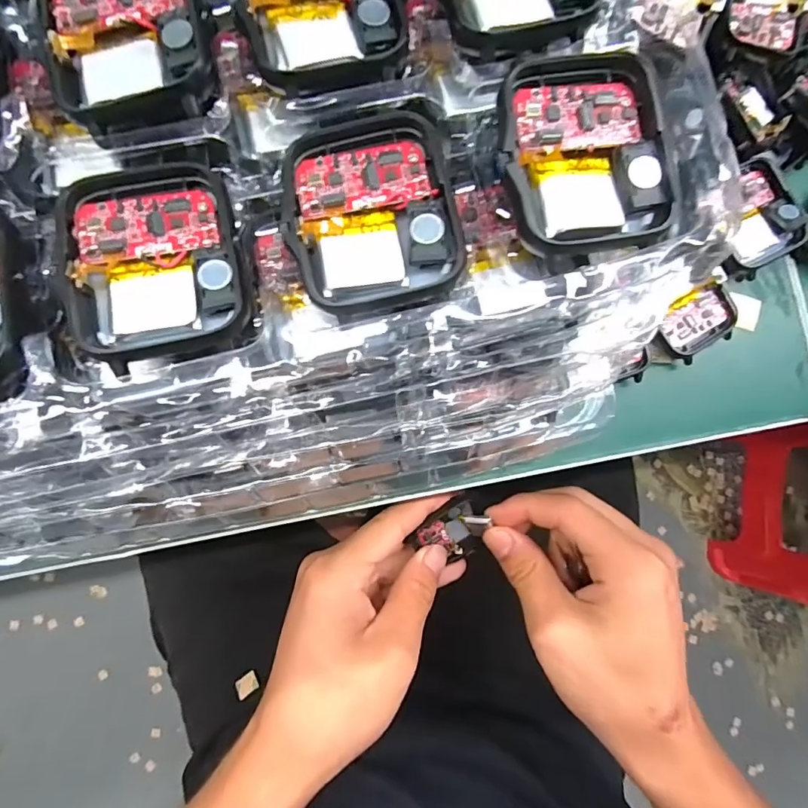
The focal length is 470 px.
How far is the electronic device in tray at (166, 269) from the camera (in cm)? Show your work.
Edge pixels: (159, 165), (159, 367)
True size ~ 4.5 cm
Apparent size = 367 - 165 = 202 px
Distance from the camera = focal length * true size / apparent size = 470 * 4.5 / 202 = 10.5 cm
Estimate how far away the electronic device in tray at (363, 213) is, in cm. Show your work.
Edge pixels: (344, 122), (391, 311)
True size ~ 4.5 cm
Apparent size = sqrt((391 - 344)**2 + (311 - 122)**2) = 195 px
Distance from the camera = focal length * true size / apparent size = 470 * 4.5 / 195 = 10.8 cm
